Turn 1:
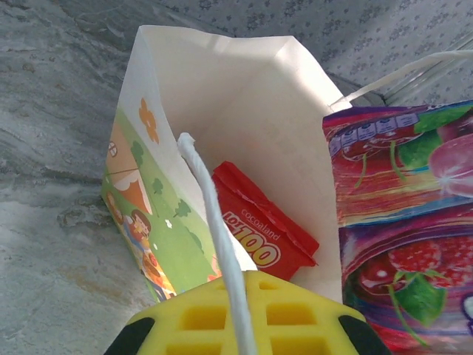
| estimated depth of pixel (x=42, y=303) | 0.289 meters |
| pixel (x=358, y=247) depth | 0.122 meters |
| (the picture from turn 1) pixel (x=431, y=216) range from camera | 0.114 meters |
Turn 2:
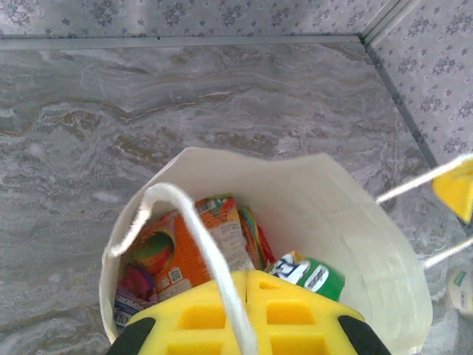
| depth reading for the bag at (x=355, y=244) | 0.263 meters |
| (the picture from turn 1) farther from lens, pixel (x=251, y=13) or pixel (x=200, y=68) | Pixel (x=251, y=13) |
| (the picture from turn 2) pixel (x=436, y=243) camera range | 0.583 meters |
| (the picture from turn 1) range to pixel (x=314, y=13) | 0.642 meters |
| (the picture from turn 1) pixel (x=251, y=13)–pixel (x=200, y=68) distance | 0.512 meters |
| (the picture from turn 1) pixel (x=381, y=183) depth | 0.129 meters |
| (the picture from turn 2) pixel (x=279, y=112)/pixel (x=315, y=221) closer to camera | Pixel (x=315, y=221) |
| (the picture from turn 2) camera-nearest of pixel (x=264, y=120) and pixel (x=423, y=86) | Pixel (x=264, y=120) |
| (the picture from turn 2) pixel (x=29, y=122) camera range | 0.395 meters |
